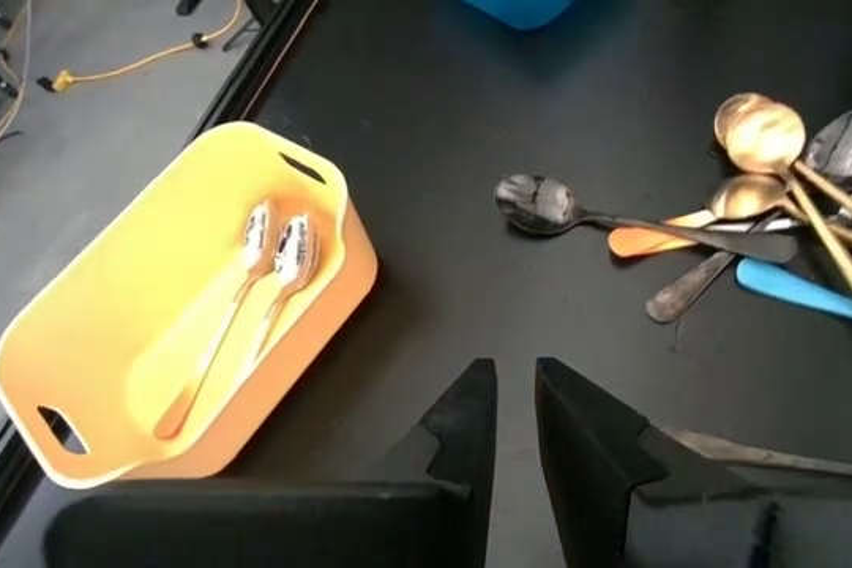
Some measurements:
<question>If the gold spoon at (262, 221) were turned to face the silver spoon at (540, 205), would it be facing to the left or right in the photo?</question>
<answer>right</answer>
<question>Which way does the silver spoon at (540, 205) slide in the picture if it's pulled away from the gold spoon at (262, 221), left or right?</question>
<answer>right</answer>
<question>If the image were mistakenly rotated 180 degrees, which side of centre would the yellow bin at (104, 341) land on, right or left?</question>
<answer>right</answer>
